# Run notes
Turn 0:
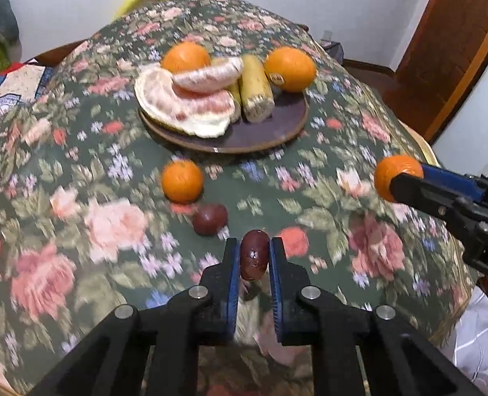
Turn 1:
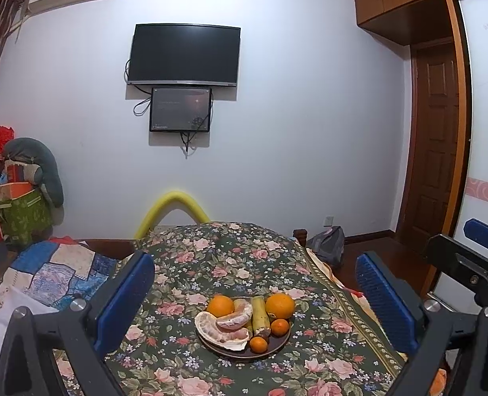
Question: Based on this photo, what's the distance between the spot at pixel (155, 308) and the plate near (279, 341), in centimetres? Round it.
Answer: 29 cm.

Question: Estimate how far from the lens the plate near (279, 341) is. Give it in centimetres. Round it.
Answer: 42 cm.

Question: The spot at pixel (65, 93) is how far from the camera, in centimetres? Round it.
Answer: 126 cm.

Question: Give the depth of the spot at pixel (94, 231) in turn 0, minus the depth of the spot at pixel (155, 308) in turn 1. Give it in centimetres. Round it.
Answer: -34 cm.

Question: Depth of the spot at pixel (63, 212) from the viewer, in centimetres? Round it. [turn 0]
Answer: 16 cm.

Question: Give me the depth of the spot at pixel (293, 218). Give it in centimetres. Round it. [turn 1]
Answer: 195 cm.

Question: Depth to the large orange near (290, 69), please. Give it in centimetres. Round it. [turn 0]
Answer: 24 cm.

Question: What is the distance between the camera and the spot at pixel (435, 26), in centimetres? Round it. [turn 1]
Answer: 110 cm.

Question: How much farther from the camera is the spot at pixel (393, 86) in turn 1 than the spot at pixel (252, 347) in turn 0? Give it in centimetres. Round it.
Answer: 173 cm.

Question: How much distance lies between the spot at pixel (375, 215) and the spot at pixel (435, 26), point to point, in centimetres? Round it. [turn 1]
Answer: 190 cm.

